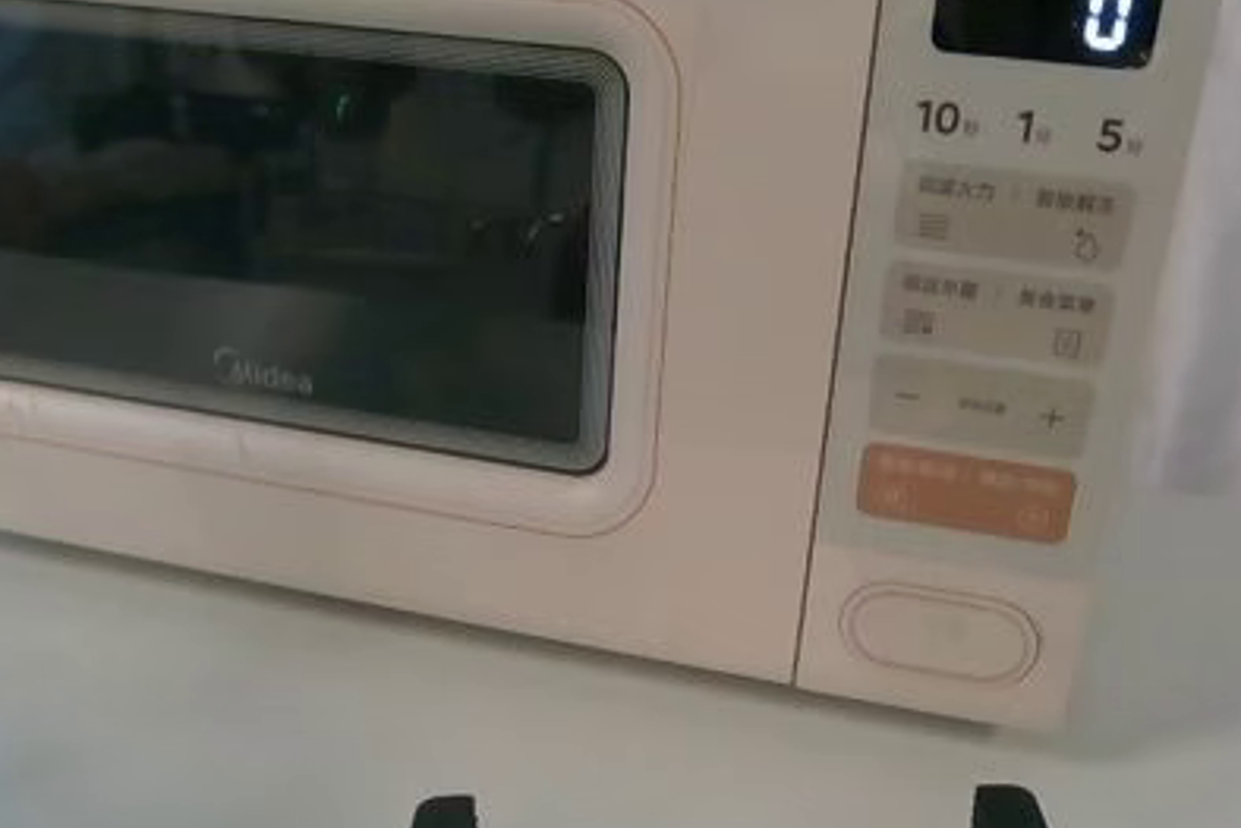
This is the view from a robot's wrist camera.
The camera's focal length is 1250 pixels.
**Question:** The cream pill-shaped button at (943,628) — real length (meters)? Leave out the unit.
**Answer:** 0.059

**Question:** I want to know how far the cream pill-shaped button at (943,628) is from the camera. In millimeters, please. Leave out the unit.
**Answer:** 368

